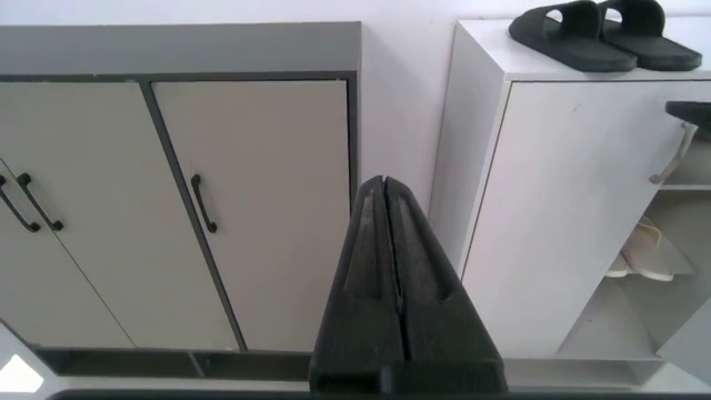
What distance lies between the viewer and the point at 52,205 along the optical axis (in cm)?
55.9

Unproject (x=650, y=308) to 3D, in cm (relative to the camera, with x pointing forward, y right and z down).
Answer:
(80.3, 65.3, 22.4)

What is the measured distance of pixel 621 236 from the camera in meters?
0.566

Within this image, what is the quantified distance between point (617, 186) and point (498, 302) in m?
0.280

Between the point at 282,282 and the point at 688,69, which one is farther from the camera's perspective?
the point at 282,282

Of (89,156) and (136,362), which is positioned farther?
(136,362)

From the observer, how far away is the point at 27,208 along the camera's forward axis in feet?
1.854

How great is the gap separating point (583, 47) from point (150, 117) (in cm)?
56.0

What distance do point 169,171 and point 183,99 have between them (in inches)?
4.59

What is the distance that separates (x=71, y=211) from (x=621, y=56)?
0.788 metres

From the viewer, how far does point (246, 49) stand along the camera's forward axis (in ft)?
1.694

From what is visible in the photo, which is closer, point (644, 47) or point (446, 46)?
point (644, 47)

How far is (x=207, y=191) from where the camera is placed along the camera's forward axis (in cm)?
53.5

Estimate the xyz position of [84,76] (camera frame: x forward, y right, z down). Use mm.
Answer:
(450, -336, -163)

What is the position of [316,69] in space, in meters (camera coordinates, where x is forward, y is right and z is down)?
(0.447, -0.048, -0.168)

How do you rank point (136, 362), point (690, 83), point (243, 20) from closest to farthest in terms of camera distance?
1. point (690, 83)
2. point (243, 20)
3. point (136, 362)

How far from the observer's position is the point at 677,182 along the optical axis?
54.8 centimetres

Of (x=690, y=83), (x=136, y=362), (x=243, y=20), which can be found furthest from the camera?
(x=136, y=362)

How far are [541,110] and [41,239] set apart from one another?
78.4cm

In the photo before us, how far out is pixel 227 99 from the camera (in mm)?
455

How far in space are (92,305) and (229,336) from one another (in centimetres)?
26.5

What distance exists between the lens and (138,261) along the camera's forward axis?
2.047ft

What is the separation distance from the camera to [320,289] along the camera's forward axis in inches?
25.67
